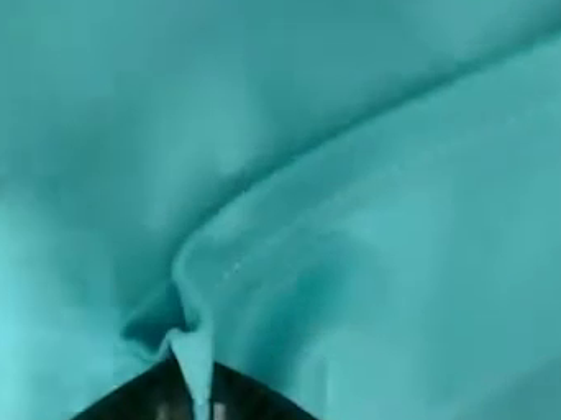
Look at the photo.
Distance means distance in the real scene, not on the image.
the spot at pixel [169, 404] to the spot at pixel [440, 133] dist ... 61 mm
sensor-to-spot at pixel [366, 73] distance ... 117 mm
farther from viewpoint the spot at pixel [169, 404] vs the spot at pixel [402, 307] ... the spot at pixel [402, 307]
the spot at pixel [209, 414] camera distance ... 117 mm
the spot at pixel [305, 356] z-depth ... 135 mm
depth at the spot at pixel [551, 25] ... 120 mm
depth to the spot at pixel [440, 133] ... 122 mm
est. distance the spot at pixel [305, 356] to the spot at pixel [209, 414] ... 24 mm
